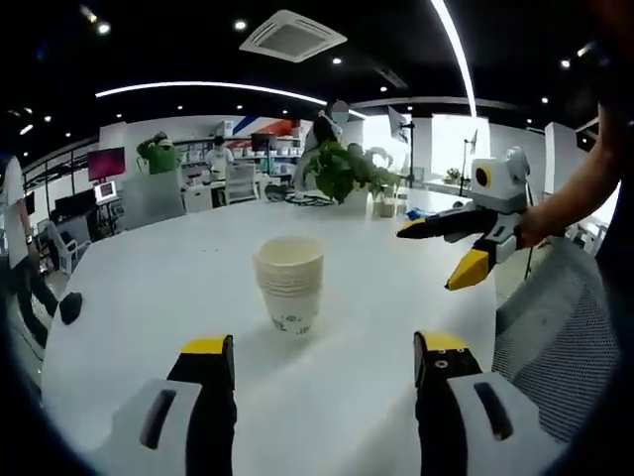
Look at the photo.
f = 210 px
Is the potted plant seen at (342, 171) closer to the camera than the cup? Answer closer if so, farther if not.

farther

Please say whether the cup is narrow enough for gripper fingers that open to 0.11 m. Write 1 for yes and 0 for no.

1

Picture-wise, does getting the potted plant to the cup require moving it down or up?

down

